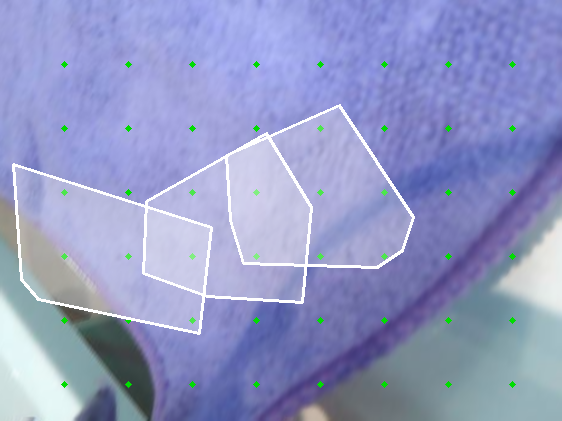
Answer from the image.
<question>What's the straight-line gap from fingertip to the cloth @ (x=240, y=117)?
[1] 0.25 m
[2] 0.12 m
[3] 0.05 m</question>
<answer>[3] 0.05 m</answer>
